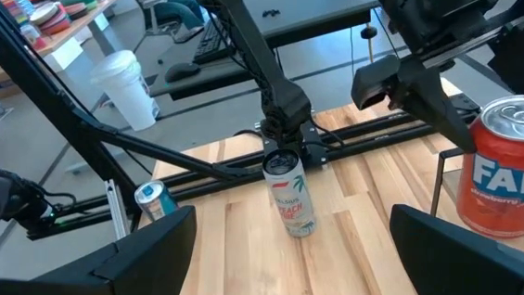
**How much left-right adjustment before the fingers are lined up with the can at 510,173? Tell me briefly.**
Roughly 173 mm to the right.

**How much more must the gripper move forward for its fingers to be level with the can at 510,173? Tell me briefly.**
Approximately 113 mm.

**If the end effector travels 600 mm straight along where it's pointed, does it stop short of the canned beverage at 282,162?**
no

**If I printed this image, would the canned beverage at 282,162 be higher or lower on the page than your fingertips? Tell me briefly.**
In the image, the canned beverage at 282,162 appears higher than the fingertips.

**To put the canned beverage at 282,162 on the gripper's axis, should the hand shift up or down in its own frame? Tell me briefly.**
The gripper should go down.

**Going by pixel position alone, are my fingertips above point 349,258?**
Yes.

